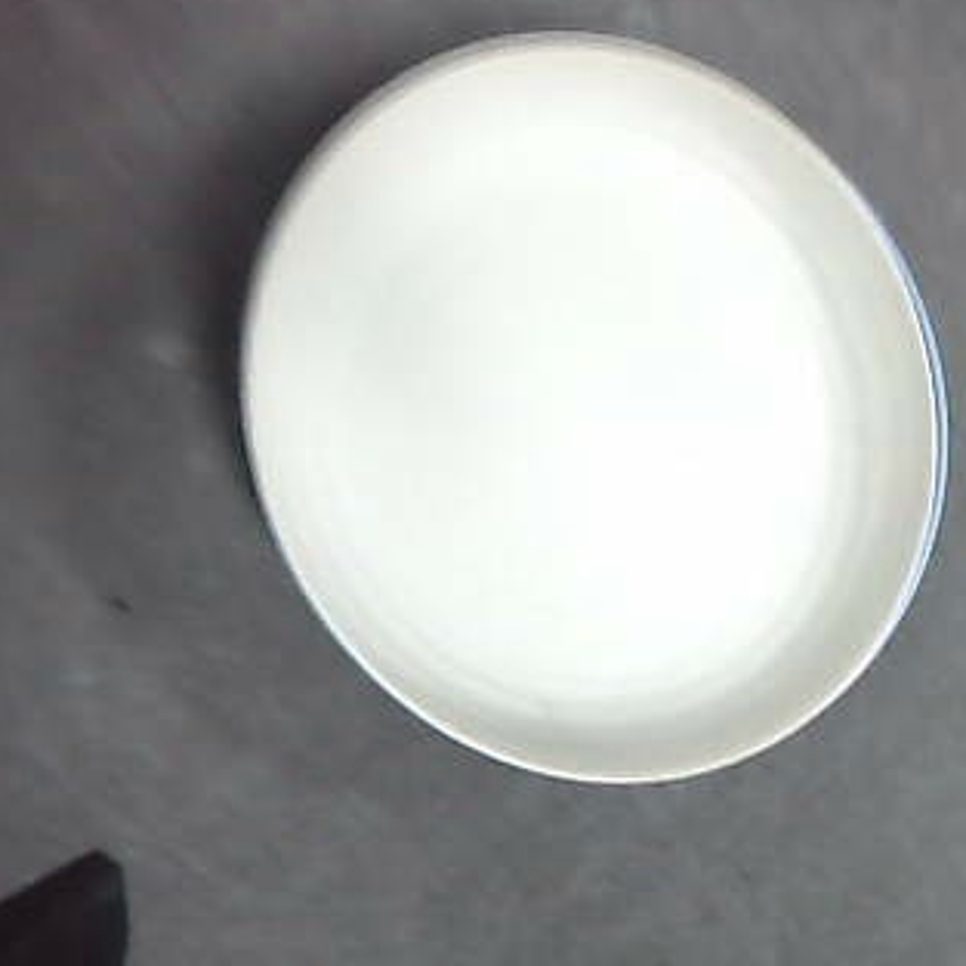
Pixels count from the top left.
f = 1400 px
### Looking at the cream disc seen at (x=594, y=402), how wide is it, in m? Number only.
0.207

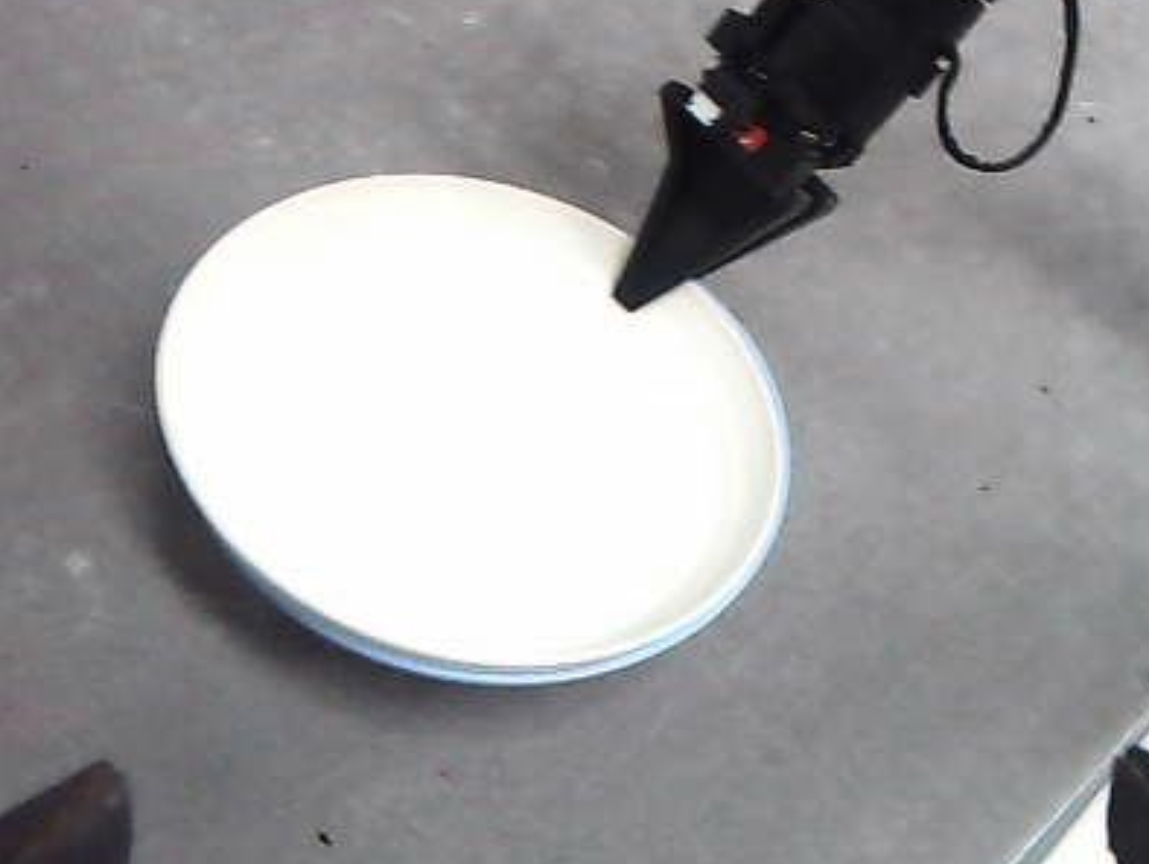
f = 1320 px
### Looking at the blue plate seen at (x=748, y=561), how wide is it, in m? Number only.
0.226

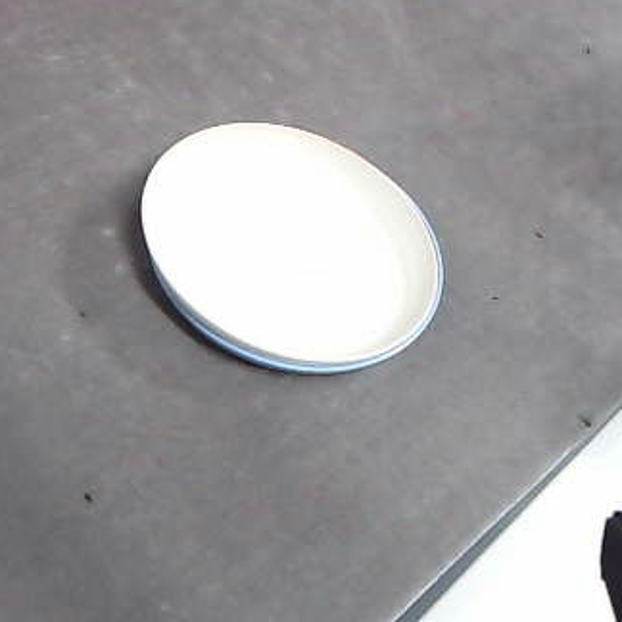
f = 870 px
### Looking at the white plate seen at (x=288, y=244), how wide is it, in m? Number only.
0.202

